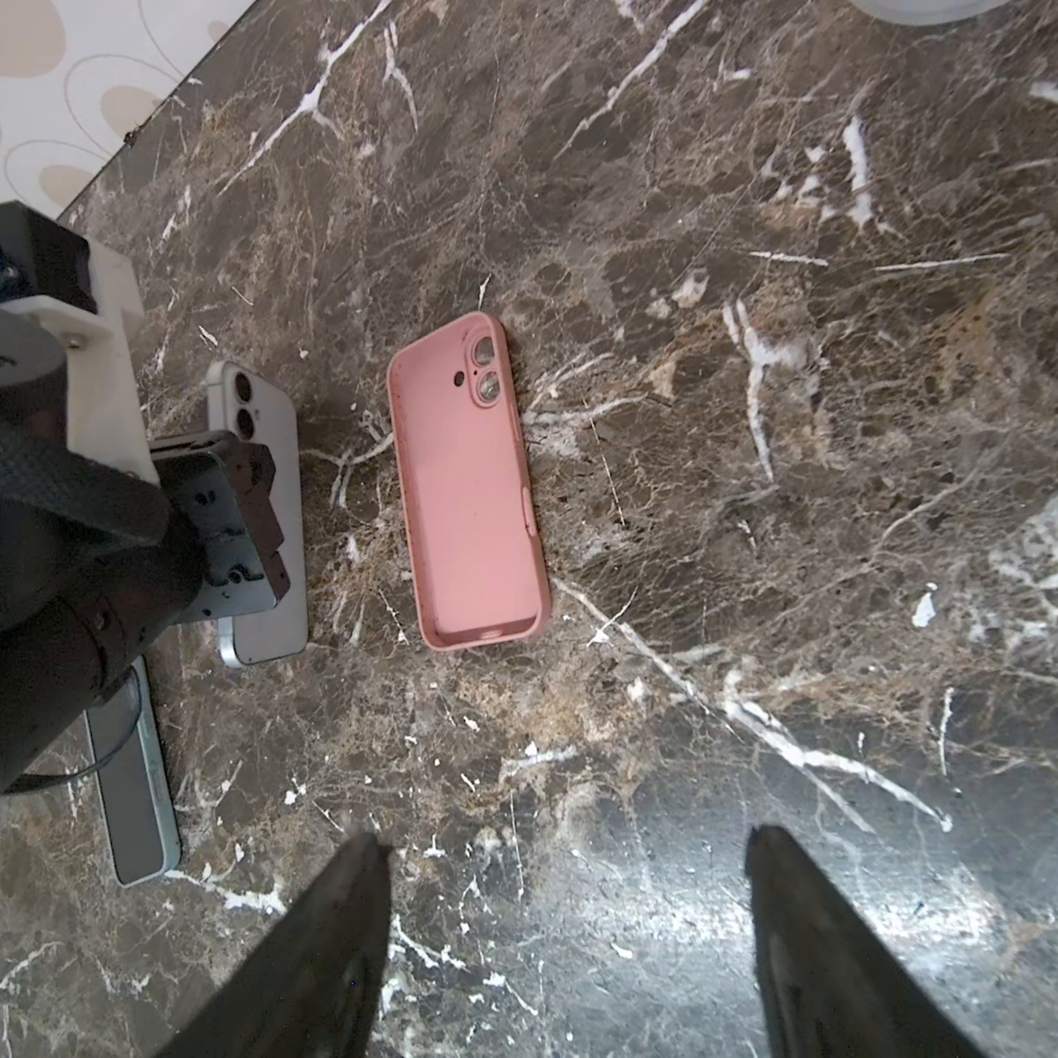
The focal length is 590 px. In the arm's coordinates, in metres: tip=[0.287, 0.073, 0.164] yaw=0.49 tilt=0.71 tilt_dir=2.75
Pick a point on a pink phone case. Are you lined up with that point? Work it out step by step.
Pink phone case: pixel (478, 567)
Going straight down, the gripper lands at: (761, 693)
Error right in the image ≈ -0.135 m
Error up in the image ≈ 0.045 m
Image right, in the arm's axes = (cos(yaw), sin(yaw)) = (cos(0.49), sin(0.49)) = (0.882, 0.471)
Image up, in the arm's axes = (-sin(yaw), cos(yaw)) = (-0.471, 0.882)
Move = error right × image right + error up × image up = -0.135 × (0.882, 0.471) + 0.045 × (-0.471, 0.882) = (-0.140, -0.024) m
Target = tip + move = (0.287, 0.073) + (-0.140, -0.024) = (0.147, 0.049) m
Distance to move = √((-0.140)² + (-0.024)²) = 0.142 m
Lined up (within 0.02 m)? 0.142 ≥ 0.02, so no
